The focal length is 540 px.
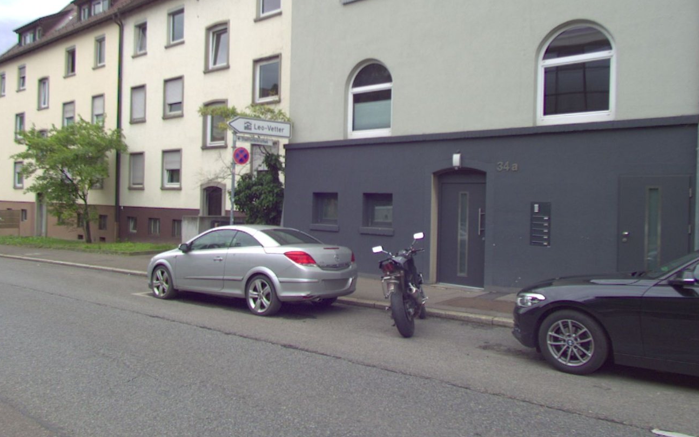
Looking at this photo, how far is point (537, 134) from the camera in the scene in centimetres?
988

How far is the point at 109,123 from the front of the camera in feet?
81.5

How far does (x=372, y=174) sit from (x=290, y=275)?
14.9 feet

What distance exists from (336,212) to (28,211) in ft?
83.3

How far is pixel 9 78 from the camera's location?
32.5m

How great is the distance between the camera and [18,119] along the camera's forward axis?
104 ft

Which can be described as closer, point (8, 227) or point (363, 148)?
point (363, 148)

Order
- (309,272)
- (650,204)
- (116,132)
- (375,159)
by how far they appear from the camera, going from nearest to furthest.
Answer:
(309,272) < (650,204) < (375,159) < (116,132)

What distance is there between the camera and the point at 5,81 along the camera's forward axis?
3273 cm

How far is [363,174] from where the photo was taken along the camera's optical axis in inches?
480

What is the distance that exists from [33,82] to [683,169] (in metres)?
32.9

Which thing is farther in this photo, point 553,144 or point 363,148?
point 363,148

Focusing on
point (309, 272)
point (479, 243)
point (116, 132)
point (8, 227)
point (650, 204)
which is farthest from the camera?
point (8, 227)

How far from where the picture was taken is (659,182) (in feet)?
28.7

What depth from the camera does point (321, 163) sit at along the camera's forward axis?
42.3ft

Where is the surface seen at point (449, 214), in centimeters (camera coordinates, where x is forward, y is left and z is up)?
(1126, -203, 9)

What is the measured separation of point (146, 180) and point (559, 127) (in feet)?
60.0

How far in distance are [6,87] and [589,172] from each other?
117 feet

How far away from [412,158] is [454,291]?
2.79m

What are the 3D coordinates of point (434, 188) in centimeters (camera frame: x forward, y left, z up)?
(1119, -173, 59)

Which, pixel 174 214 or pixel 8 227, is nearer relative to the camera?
pixel 174 214

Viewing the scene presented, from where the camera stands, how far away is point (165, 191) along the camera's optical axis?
72.0ft

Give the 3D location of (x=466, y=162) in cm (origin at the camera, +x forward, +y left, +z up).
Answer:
(1066, -227, 106)
